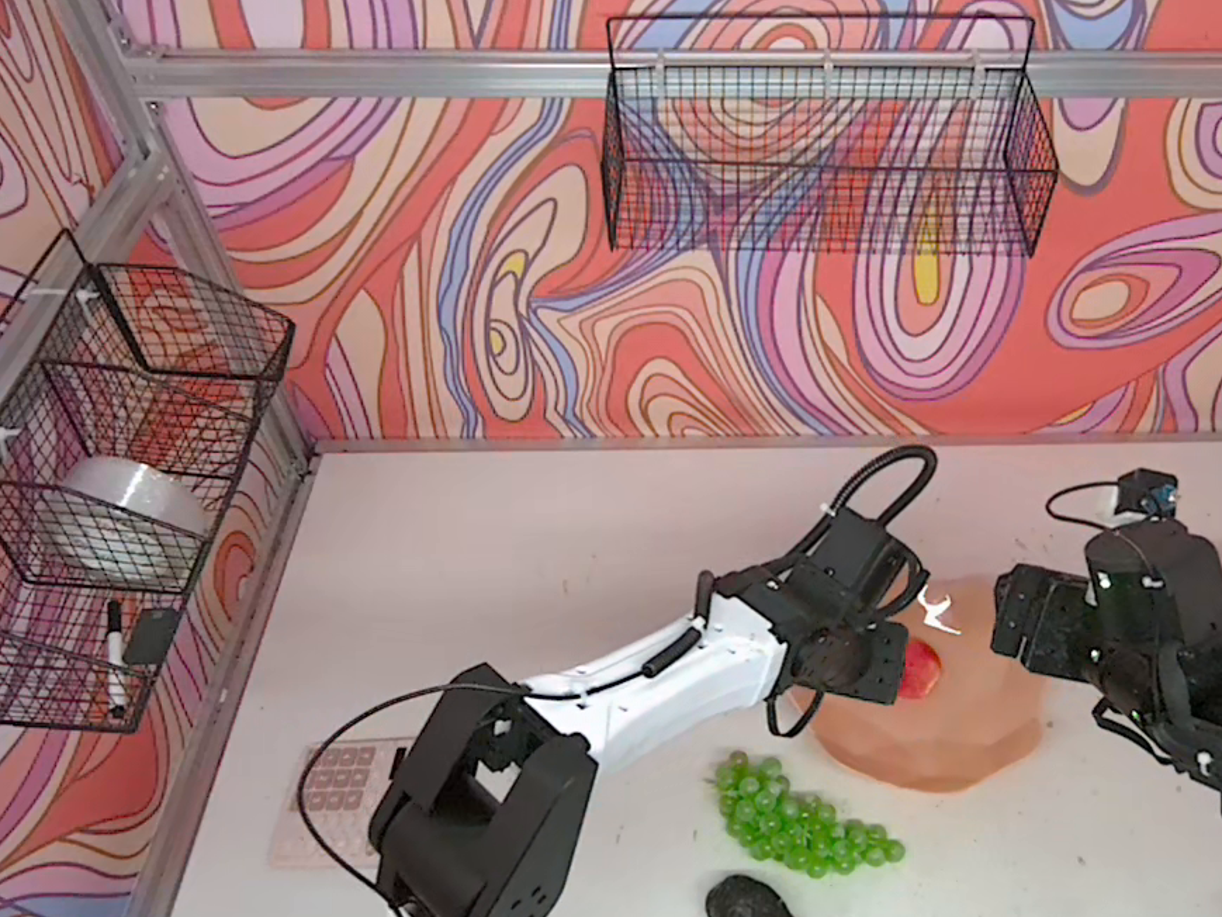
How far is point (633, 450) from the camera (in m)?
1.275
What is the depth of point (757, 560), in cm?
112.8
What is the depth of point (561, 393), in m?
1.223
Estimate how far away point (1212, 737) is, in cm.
53.3
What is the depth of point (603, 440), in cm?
127.2
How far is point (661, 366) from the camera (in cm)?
120.3
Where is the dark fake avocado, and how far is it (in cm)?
(743, 909), 82.8 cm
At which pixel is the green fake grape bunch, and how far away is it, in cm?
(761, 810), 87.8 cm
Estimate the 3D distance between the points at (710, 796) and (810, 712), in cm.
17.2
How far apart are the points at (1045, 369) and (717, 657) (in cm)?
74.5
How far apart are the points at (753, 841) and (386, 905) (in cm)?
40.9
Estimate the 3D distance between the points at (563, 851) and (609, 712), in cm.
7.4
